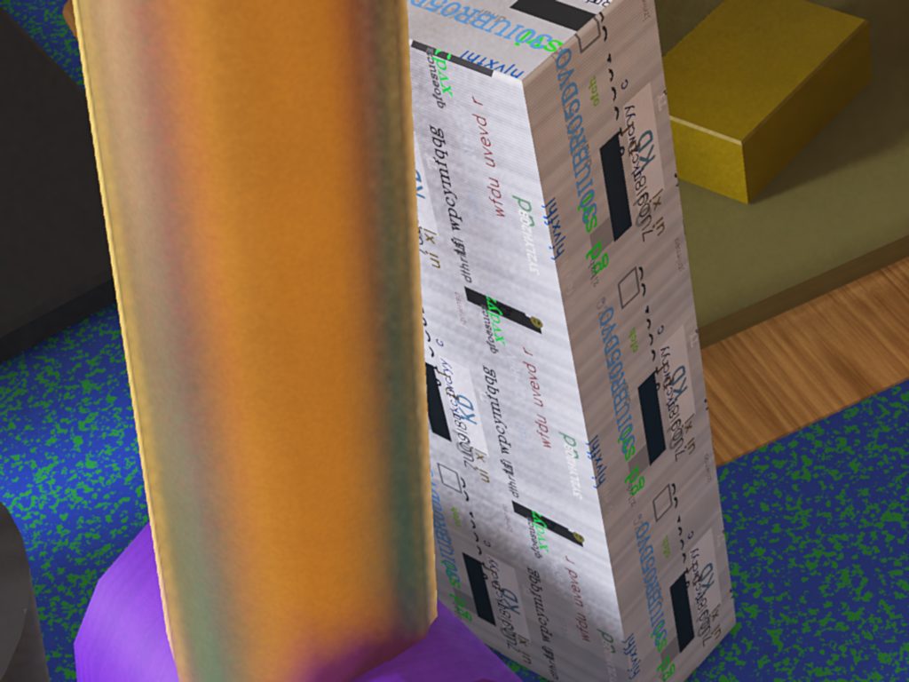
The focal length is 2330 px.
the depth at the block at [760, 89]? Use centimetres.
around 63.0 centimetres

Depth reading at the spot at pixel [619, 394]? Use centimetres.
around 45.7 centimetres

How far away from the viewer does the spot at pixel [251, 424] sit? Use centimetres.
around 30.1 centimetres

